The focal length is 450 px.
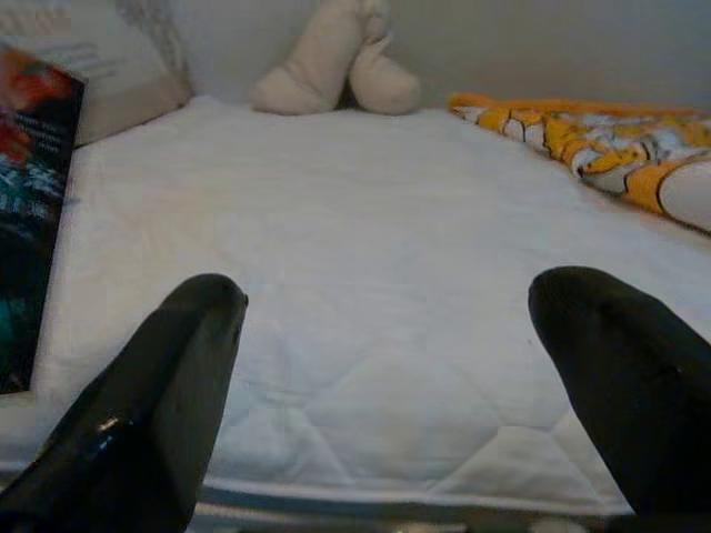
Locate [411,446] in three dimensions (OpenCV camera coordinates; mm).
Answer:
(42, 134, 330)

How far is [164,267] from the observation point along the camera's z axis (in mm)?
470

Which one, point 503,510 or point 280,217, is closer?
point 503,510

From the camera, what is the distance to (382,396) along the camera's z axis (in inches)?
13.69

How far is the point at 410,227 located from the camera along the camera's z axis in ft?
1.942

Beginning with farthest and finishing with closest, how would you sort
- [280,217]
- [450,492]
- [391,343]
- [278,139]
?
[278,139], [280,217], [391,343], [450,492]

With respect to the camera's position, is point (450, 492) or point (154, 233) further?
point (154, 233)

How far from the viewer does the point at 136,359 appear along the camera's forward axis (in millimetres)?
67

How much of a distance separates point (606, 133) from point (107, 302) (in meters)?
1.121

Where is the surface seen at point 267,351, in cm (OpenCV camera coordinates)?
(-7.2, 7.3, 37.6)

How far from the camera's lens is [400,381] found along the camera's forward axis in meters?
0.357

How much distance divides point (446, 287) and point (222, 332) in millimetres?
396

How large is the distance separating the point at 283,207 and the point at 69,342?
32.6 cm

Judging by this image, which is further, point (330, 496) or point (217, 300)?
point (330, 496)

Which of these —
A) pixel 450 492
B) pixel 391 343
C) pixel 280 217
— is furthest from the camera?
pixel 280 217

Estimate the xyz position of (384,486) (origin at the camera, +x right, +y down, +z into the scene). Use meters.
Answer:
(0.022, 0.160, 0.323)

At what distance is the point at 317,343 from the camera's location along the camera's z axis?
15.09 inches

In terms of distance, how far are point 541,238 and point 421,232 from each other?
0.154 m

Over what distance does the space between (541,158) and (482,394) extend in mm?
703

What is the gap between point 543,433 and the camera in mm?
337

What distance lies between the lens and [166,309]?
3.16 inches

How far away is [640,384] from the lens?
70mm

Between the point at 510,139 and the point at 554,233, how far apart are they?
52.2cm
